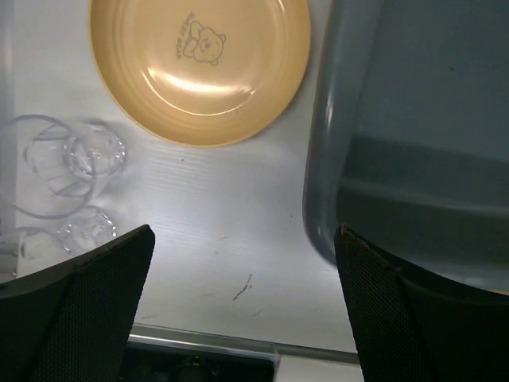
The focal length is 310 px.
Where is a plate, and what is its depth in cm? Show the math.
Location: (202, 72)
Opposite edges: (99, 73), (304, 73)
Apparent size = 304 - 99 = 205 px
Real size: about 18.6 cm
Depth = focal length * real size / apparent size = 310 * 18.6 / 205 = 28.1 cm
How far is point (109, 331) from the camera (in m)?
0.10
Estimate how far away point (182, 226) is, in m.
0.34
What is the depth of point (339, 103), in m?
0.18
